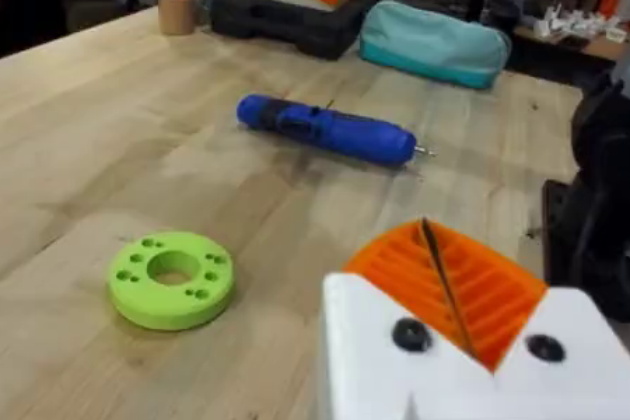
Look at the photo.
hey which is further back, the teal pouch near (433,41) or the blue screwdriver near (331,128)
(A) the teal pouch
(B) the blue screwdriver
A

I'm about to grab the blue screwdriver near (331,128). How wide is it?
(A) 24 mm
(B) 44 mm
B

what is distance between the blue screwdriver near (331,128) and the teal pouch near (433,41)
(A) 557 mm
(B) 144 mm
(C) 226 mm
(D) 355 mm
D

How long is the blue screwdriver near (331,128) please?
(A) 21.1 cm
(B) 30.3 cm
A

